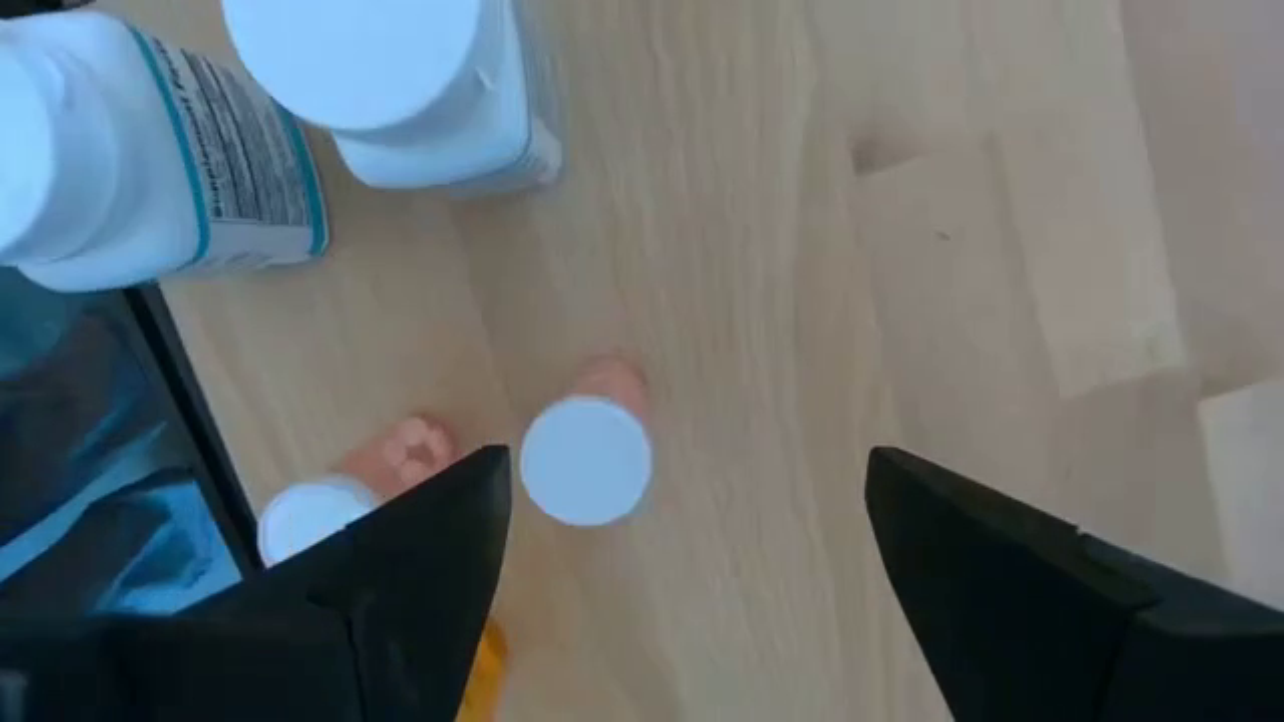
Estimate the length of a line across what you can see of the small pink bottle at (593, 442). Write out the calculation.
Real span: about 2.5 cm
Endpoints: (554, 405), (645, 492)
Span in the image = sqrt((645 - 554)^2 + (492 - 405)^2) = 126 px
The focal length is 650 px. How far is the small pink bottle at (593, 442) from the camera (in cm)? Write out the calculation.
Depth = focal length * real span / span in the image = 650 * 2.5 / 126 = 12.9 cm
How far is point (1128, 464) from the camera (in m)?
0.237
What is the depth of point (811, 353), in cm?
18.8
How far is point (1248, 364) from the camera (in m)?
0.228
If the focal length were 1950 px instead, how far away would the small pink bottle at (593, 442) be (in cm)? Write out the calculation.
Depth = focal length * real span / span in the image = 1950 * 2.5 / 126 = 38.7 cm
